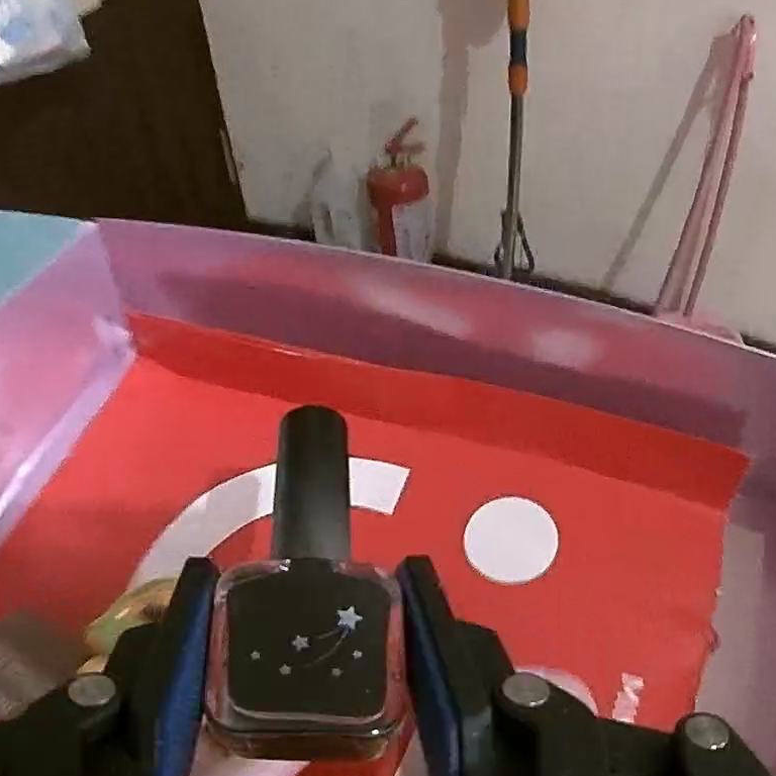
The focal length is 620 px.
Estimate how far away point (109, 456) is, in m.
0.249
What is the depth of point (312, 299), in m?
0.224
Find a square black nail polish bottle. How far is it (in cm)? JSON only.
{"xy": [306, 665], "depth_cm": 10.0}
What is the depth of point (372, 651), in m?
0.101
